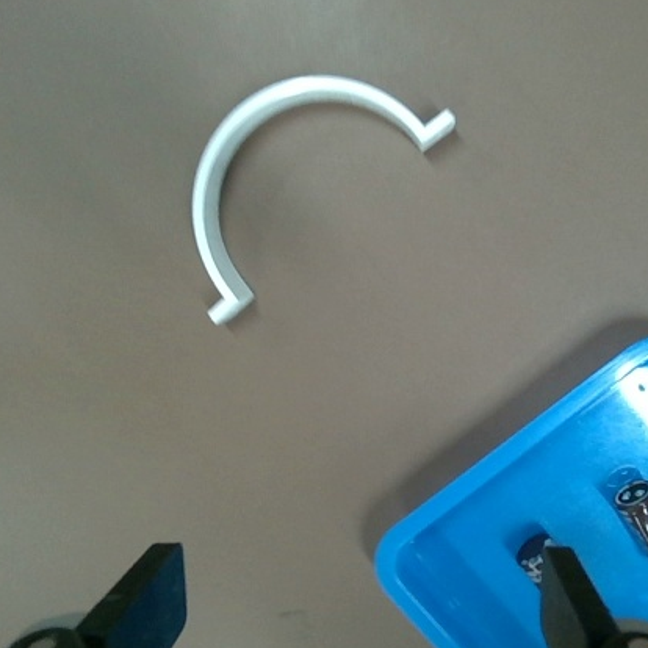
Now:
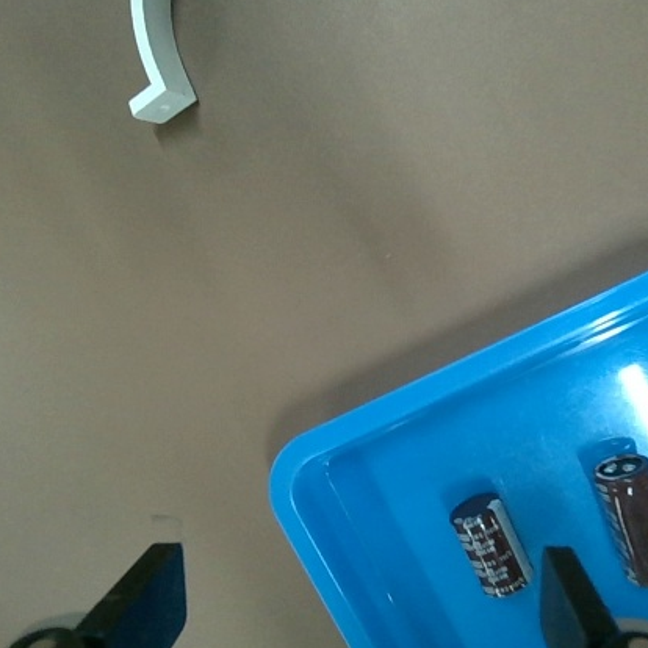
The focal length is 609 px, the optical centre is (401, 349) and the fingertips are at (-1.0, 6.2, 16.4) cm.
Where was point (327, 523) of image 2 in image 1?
[425, 587]
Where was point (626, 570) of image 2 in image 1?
out of view
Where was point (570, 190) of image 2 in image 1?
[548, 301]
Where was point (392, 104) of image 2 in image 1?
[403, 268]
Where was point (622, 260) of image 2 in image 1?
[598, 346]
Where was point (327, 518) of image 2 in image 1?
[424, 584]
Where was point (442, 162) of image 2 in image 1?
[449, 301]
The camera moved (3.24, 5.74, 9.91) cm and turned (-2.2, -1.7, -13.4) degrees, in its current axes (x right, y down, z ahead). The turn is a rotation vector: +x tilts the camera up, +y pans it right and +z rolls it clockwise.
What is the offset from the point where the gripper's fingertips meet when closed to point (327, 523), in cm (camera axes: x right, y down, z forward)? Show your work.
Same point in image 1: (425, 587)
Lens distortion: small
Corrected for the turn = (425, 587) rotated by (2.2, 1.7, 13.4) degrees = (390, 562)
Shift in x = 390 - 327 = 63 px
Pixels from centre = 390 - 401 = -11 px
Depth = (focal length * move right - pixels from centre * move ahead) / shift = (609 * 3.24 - (-11) * 9.91) / 63 = (1973.16 - (-109.01)) / 63 = 2082.17 / 63 = 33.1 cm
Right of the camera = (x - centre x) * depth / focal length = (327 - 401) * 33.1 / 609 = -4.0 cm
Down from the camera = (y - centre y) * depth / focal length = (523 - 349) * 33.1 / 609 = 9.5 cm
Offset = (right, down, depth) - fingertips = (-4.0, 9.5, 33.1) - (-1.0, 6.2, 16.4) = (-3.0, 3.3, 16.7) cm
Between the fingers? no
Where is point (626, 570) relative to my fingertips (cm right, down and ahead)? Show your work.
Same point in image 1: out of view, so can't triangulate
Estimated depth ≈ 31.4 cm
Right of the camera ≈ 11.8 cm
Down from the camera ≈ 11.5 cm
Offset = (right, down, depth) - fingertips = (11.8, 11.5, 31.4) - (-1.0, 6.2, 16.4) = (12.8, 5.3, 15.0) cm
Between the fingers? no
